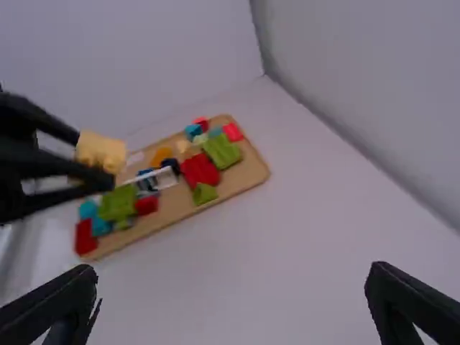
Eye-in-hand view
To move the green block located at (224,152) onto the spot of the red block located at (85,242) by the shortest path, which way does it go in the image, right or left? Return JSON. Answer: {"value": "left"}
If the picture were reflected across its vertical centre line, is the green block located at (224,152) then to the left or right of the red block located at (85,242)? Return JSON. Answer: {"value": "left"}
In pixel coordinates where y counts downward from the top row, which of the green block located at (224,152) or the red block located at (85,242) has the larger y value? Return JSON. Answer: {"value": "the red block"}
